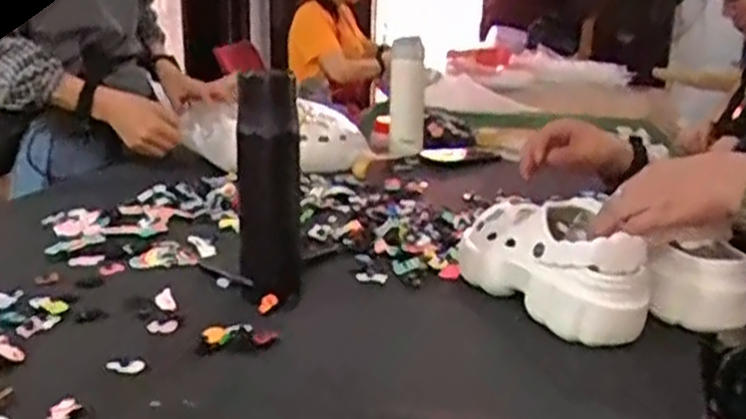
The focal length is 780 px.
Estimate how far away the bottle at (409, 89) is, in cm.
156.6
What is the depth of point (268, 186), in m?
0.782
